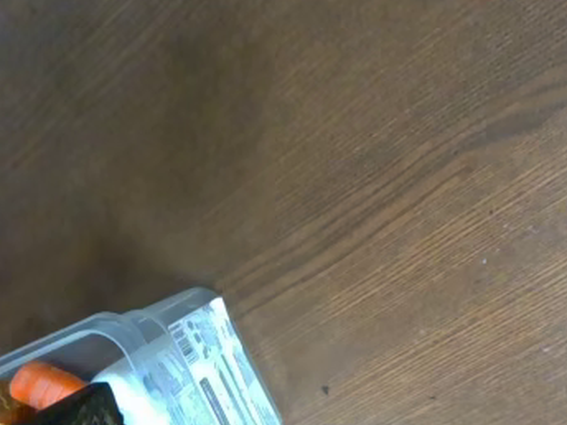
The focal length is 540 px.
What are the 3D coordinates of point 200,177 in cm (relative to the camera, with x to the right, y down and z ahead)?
(-4.9, -2.2, 34.3)

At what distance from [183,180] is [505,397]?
0.765ft

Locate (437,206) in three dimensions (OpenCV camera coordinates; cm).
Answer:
(8.6, -0.3, 28.9)

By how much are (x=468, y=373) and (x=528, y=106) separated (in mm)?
154

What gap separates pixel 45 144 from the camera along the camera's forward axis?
383 millimetres

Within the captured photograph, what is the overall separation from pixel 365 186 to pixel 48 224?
222 mm

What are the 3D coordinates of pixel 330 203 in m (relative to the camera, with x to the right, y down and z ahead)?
(0.028, -0.005, 0.313)

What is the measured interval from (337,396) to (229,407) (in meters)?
0.068

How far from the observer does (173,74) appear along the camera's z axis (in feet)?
1.114

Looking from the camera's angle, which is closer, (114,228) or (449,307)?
(449,307)

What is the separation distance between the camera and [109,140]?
1.194 ft

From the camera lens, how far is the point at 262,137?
32.3cm

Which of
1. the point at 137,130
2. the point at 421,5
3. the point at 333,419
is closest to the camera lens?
the point at 421,5

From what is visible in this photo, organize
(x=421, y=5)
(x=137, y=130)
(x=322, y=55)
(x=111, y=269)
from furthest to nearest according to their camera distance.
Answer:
(x=111, y=269), (x=137, y=130), (x=322, y=55), (x=421, y=5)

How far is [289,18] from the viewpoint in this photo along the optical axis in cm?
30.7

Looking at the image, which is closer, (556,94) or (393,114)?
(556,94)

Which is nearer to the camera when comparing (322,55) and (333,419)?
(322,55)

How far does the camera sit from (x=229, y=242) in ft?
1.121

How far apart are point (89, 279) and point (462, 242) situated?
0.249 m

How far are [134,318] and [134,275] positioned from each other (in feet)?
0.296

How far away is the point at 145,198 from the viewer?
360 millimetres

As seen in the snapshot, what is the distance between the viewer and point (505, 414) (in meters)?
0.291

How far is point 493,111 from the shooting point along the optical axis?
0.271 meters
